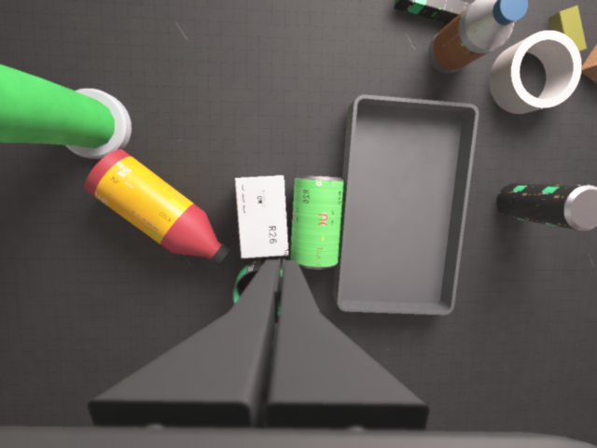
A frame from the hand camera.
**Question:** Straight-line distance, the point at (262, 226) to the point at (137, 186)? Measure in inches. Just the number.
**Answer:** 6.4

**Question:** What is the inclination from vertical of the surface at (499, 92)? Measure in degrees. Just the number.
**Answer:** 0

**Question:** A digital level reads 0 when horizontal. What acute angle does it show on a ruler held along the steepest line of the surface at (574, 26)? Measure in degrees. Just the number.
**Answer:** 0

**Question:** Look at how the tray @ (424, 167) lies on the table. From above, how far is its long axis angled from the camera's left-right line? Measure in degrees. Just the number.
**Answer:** 86

